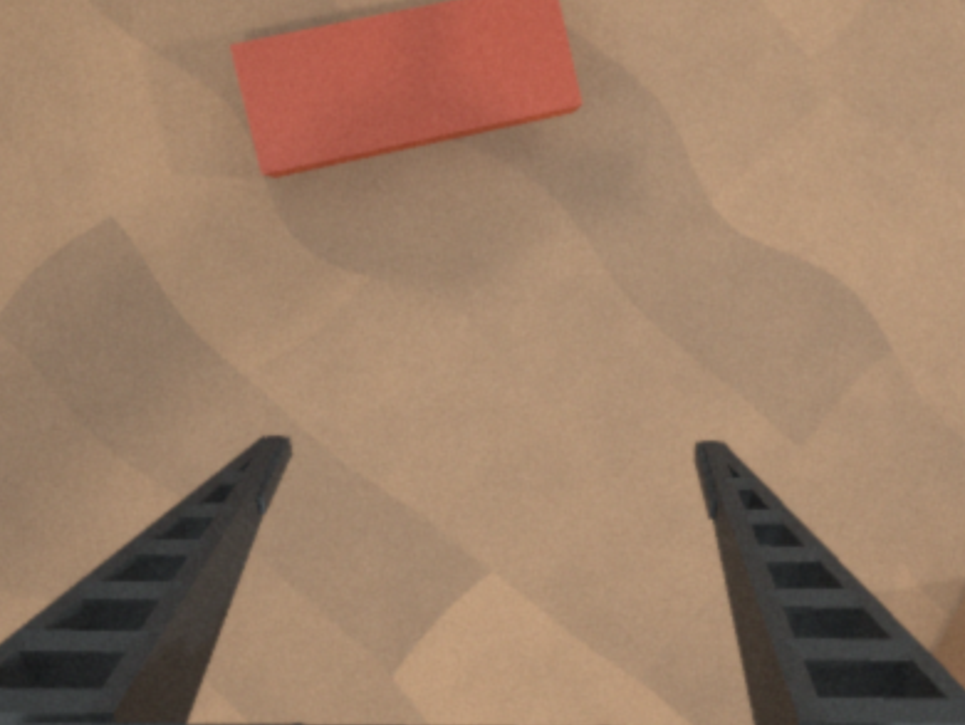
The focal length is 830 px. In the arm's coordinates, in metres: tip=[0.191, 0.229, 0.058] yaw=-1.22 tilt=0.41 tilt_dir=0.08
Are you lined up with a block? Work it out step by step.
Block: pixel (407, 77)
Spot straight below the gripper: (472, 339)
Gap right in the picture ≈ -0.024 m
Gap up in the picture ≈ 0.093 m
Picture right, in the arm's axes = (cos(yaw), sin(yaw)) = (cos(-1.22), sin(-1.22)) = (0.344, -0.939)
Picture up, in the arm's axes = (-sin(yaw), cos(yaw)) = (0.939, 0.344)
Move = gap right × picture right + gap up × picture up = -0.024 × (0.344, -0.939) + 0.093 × (0.939, 0.344) = (0.079, 0.055) m
Goal = tip + move = (0.191, 0.229) + (0.079, 0.055) = (0.270, 0.284) m
Length of the move = √(0.079² + 0.055²) = 0.096 m
Lined up (within 0.02 m)? 0.096 ≥ 0.02, so no
